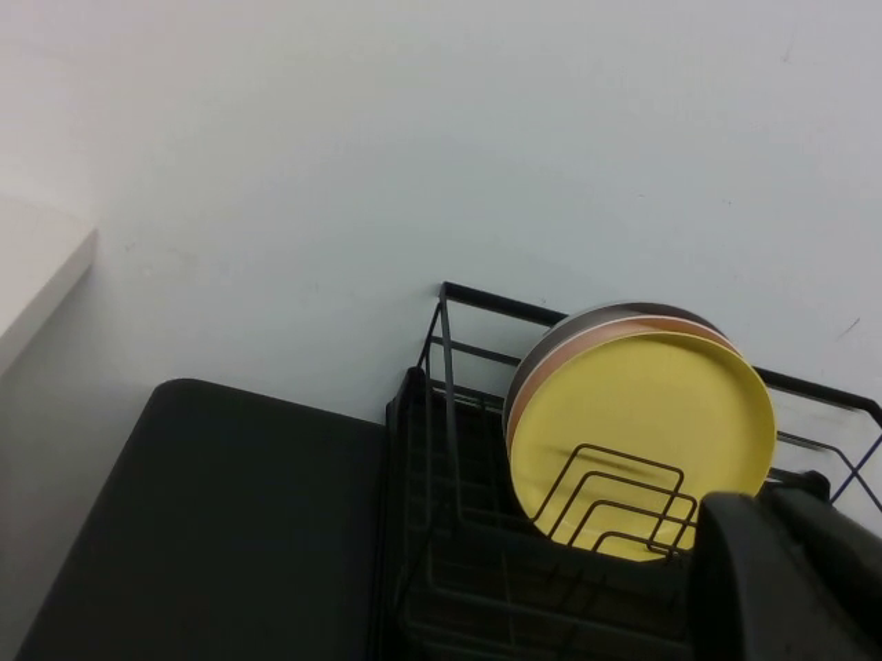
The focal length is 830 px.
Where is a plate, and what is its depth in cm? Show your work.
Position in the image: (663, 398)
Opposite edges: (527, 516), (750, 367)
Size in the image = sqrt((750 - 527)**2 + (516 - 367)**2) = 268 px
Real size ~ 20.0 cm
Distance = focal length * real size / size in the image = 830 * 20.0 / 268 = 61.9 cm
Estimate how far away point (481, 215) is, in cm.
68.1
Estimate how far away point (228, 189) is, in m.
0.67
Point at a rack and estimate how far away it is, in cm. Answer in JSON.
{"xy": [476, 585], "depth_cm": 59.9}
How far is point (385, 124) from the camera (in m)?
0.64
